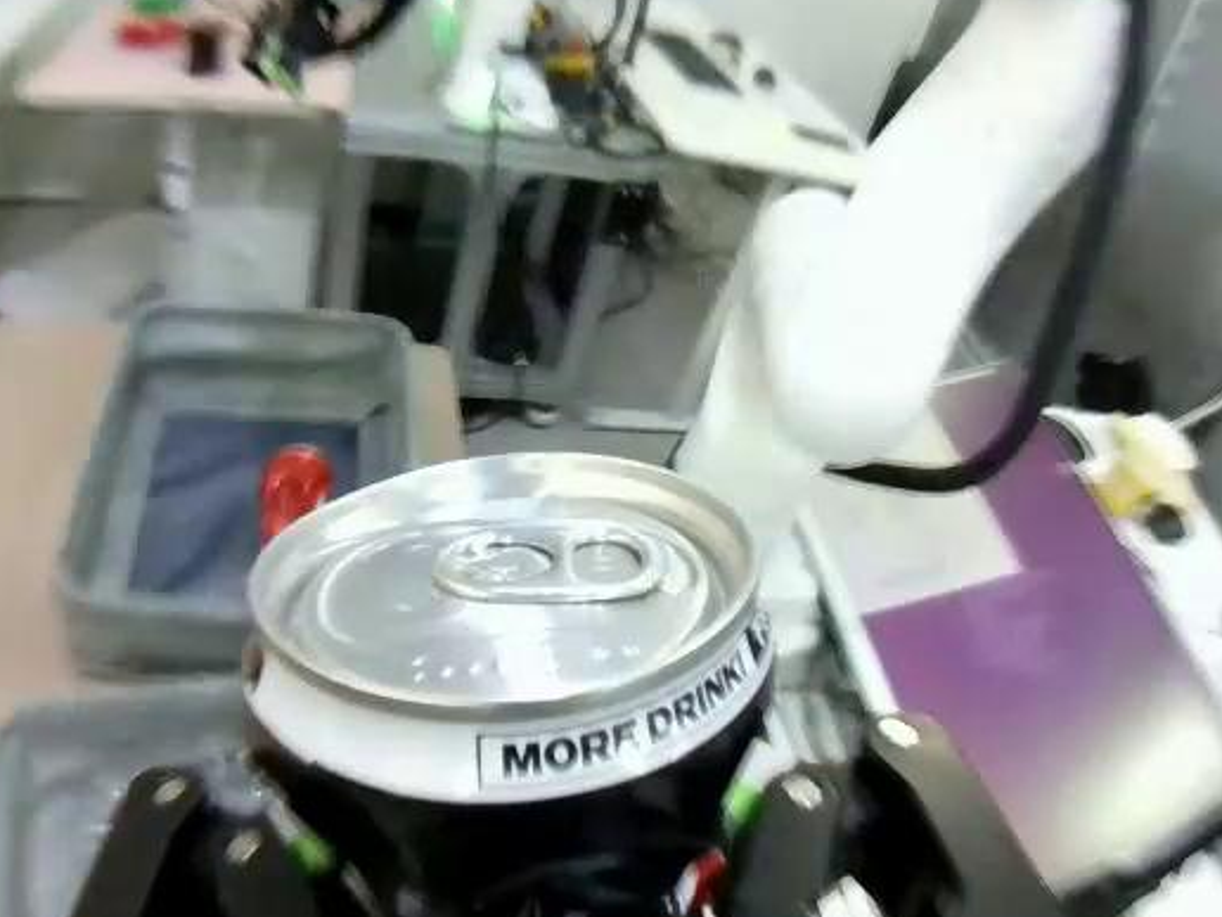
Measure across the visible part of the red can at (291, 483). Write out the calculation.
True span ~ 5.5 cm
Endpoints: (261, 505), (325, 460)
Span in pixels = sqrt((325 - 261)**2 + (505 - 460)**2) = 78 px
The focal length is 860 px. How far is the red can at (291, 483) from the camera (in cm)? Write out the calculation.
Depth = focal length * true span / span in pixels = 860 * 5.5 / 78 = 60.6 cm
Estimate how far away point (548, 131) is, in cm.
158.9
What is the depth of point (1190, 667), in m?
0.658
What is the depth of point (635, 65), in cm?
191.5
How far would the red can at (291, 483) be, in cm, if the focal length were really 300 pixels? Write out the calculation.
Depth = focal length * true span / span in pixels = 300 * 5.5 / 78 = 21.2 cm
